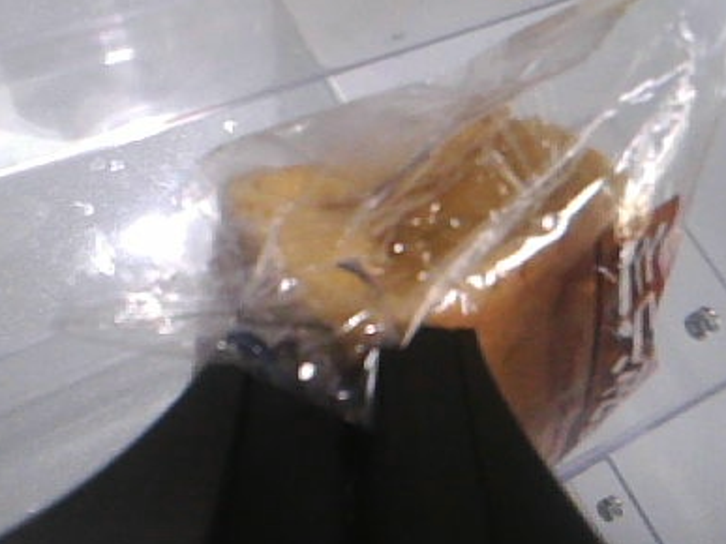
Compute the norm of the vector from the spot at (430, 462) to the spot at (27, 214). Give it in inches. 11.1 inches
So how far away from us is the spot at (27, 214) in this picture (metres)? 0.335 metres
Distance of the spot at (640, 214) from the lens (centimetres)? 15.8 centimetres
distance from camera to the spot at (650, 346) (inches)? 6.7 inches
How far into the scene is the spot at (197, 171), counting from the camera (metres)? 0.359 metres
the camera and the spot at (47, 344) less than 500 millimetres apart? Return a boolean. True
